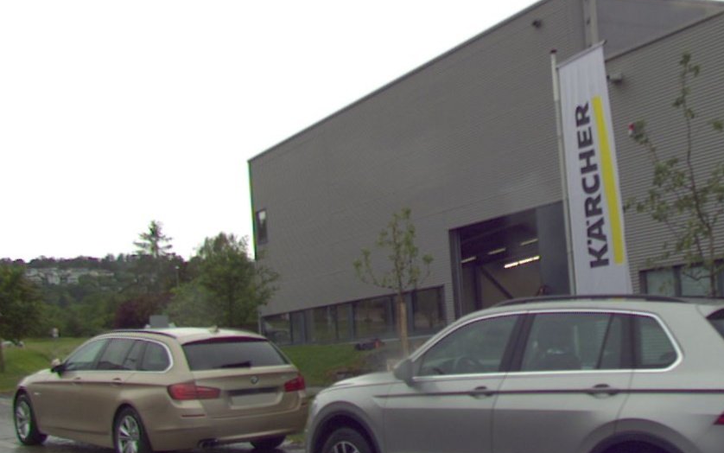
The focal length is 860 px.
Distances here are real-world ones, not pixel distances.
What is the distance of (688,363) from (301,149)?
3043 centimetres

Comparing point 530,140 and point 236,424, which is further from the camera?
point 530,140

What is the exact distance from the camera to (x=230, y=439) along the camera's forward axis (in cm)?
903

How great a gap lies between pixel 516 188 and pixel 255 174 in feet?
57.8

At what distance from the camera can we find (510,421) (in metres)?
5.38

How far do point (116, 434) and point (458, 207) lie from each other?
1707 cm

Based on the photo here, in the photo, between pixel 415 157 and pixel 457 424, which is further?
pixel 415 157

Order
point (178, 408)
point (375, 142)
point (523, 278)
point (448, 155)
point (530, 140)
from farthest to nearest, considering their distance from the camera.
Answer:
point (523, 278) → point (375, 142) → point (448, 155) → point (530, 140) → point (178, 408)

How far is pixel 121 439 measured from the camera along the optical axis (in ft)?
31.6

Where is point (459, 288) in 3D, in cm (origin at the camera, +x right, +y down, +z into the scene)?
(296, 180, 2580)

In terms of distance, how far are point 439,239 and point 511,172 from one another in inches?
153

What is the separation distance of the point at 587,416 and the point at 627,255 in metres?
8.51

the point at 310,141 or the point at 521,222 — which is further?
the point at 310,141

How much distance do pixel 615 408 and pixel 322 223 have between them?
2838cm

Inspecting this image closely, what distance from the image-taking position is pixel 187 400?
9013 mm

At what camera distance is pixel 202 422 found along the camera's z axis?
888cm

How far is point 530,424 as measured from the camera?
210 inches

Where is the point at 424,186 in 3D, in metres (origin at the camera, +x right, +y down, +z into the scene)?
(2.01, -1.20, 27.12)

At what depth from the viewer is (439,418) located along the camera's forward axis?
19.5ft

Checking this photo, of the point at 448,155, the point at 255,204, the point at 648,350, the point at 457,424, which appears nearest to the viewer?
the point at 648,350

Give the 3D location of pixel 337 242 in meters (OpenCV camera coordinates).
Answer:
(-0.82, 0.59, 32.05)

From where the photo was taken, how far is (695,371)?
468cm

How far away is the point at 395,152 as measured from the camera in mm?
28790
